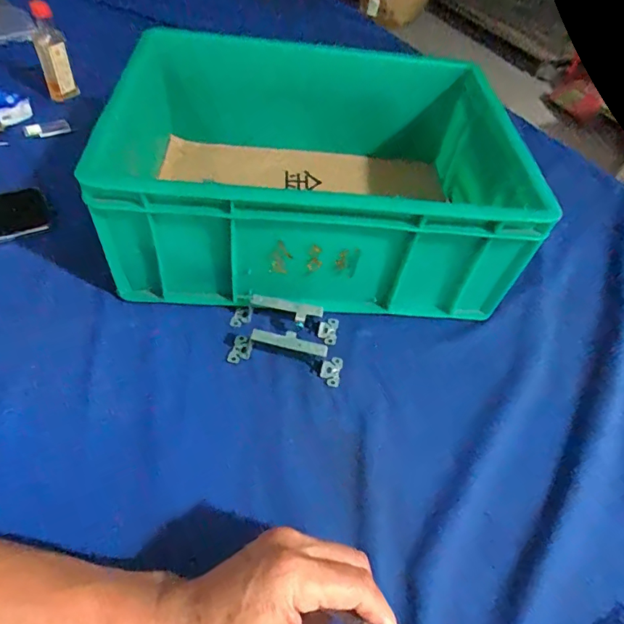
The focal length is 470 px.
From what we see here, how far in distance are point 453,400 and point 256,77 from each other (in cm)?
41.5

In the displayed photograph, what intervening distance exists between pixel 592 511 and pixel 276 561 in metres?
0.274

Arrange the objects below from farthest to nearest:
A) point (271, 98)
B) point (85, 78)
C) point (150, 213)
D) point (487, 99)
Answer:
point (85, 78)
point (271, 98)
point (487, 99)
point (150, 213)

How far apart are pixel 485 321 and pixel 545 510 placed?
19.3 cm

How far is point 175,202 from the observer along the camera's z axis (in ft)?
1.181

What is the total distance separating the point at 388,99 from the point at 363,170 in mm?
94

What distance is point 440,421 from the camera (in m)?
0.421

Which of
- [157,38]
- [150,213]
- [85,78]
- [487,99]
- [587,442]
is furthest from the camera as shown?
[85,78]

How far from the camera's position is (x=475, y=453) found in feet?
1.318

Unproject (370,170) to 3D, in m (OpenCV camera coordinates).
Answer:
(0.081, -0.198, 0.651)

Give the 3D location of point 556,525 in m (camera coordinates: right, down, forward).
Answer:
(0.190, 0.166, 0.363)

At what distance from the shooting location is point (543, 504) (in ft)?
1.229

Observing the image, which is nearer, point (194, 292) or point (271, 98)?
point (194, 292)

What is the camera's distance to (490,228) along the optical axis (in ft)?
1.314

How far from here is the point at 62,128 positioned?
0.603 m

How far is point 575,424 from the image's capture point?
0.424m

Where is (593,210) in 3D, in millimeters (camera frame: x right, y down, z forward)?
(376, -135, 624)

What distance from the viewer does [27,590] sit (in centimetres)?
25.6

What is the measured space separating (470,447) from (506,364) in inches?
4.02

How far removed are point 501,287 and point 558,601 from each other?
0.884ft

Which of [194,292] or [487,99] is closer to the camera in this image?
[194,292]

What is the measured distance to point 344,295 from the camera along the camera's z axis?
18.71 inches

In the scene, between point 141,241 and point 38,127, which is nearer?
point 141,241
